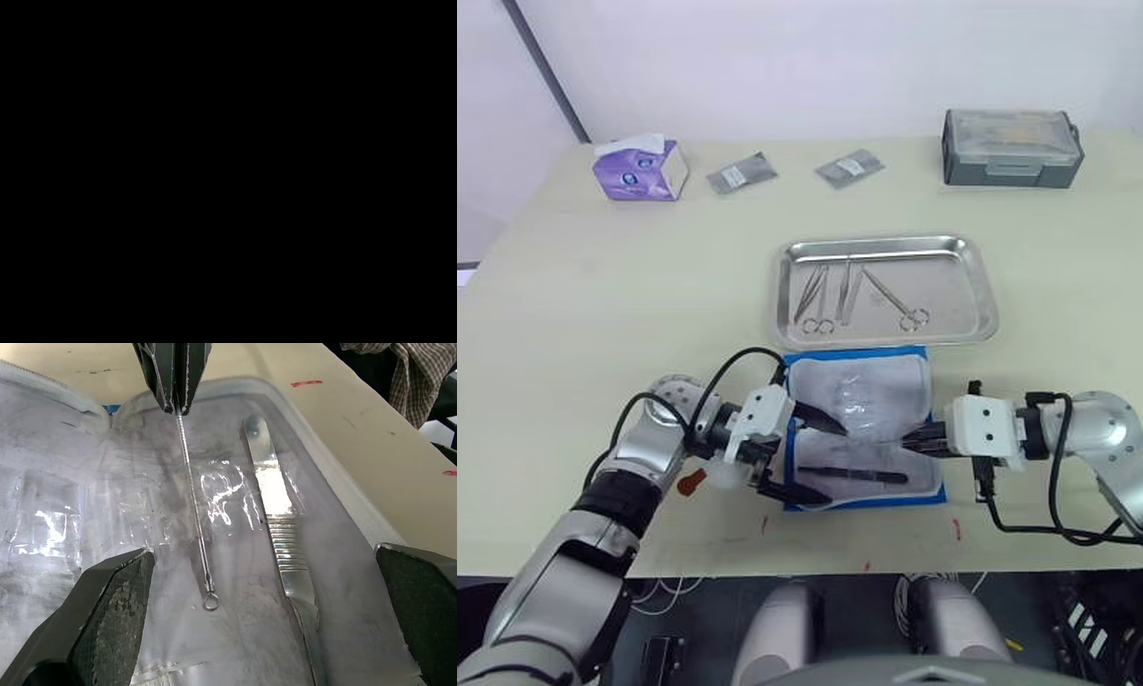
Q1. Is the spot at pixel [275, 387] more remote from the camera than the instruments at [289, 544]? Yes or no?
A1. yes

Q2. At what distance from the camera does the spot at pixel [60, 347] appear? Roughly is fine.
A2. Its depth is about 24 cm.

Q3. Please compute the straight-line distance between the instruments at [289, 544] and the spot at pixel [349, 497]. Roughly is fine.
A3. approx 3 cm

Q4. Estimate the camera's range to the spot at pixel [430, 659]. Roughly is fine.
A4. About 7 cm from the camera.

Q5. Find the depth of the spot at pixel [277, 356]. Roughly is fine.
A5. 23 cm, roughly.

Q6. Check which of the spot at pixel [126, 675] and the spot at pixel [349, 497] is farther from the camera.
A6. That would be the spot at pixel [349, 497].

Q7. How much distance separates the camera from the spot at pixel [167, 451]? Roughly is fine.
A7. Close to 14 cm.

